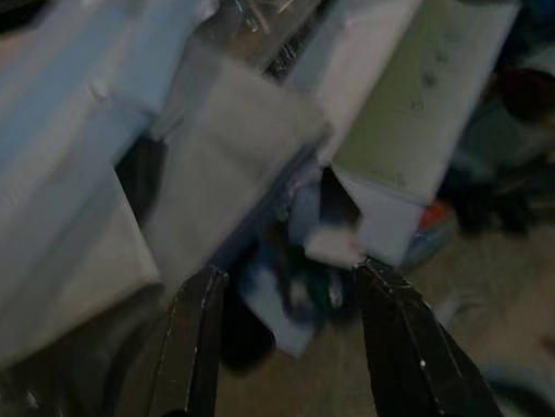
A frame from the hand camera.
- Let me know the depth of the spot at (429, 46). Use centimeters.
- about 21.6 cm
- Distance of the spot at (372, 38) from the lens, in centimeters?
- about 22.4 cm
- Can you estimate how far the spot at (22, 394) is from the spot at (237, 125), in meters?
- about 0.119 m
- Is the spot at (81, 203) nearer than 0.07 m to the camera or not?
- nope
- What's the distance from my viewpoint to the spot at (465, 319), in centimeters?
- about 18.2 cm
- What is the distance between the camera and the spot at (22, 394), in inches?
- about 5.8 in
